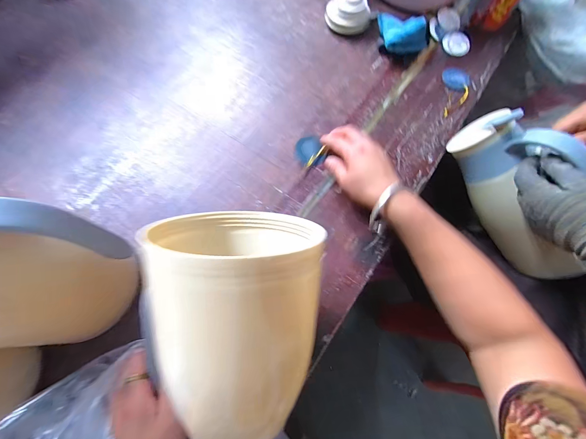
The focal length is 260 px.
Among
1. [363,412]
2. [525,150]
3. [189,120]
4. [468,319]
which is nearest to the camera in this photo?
[468,319]

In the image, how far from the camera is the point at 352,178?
1.133 ft

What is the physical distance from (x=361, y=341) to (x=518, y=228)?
2.435 ft

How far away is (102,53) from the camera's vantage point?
0.520 meters

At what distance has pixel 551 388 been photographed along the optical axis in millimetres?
230

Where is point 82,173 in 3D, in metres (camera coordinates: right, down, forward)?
(-0.336, -0.073, 0.418)

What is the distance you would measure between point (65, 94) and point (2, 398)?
48.4cm

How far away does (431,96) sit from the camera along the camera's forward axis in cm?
47.7

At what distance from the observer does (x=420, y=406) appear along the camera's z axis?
0.892m

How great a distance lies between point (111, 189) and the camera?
1.330 feet

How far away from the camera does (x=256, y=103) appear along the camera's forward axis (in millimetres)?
469

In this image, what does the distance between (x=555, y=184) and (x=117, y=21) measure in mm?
803

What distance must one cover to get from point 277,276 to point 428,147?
0.394m

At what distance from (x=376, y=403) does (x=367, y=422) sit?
0.065 metres

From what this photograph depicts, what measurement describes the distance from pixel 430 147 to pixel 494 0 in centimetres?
35.2

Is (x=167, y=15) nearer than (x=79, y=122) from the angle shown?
No

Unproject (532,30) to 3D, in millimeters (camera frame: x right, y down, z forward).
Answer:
(478, -376, 523)

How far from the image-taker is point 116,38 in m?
0.530

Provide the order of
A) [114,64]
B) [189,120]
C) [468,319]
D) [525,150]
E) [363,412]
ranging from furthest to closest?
1. [363,412]
2. [114,64]
3. [189,120]
4. [525,150]
5. [468,319]

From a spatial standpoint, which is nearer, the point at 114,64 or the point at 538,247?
the point at 538,247

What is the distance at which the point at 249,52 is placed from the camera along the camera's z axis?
1.675ft

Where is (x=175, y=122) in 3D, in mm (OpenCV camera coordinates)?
(-202, -168, 453)

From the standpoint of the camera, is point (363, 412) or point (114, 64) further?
point (363, 412)
